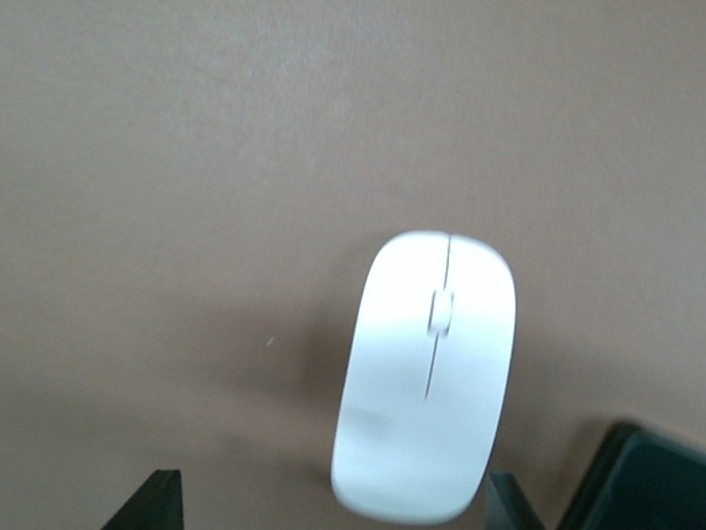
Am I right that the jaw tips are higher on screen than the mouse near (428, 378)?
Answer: no
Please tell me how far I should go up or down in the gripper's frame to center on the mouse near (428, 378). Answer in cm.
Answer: up by 3.0 cm
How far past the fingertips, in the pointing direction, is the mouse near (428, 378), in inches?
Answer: about 0.6 in
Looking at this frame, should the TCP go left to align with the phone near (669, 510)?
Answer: no
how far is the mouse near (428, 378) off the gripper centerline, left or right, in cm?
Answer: right by 3.1 cm
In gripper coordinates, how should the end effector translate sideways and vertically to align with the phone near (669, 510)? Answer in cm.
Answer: right by 12.8 cm / down by 2.8 cm
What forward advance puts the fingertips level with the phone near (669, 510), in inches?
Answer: about 1.3 in
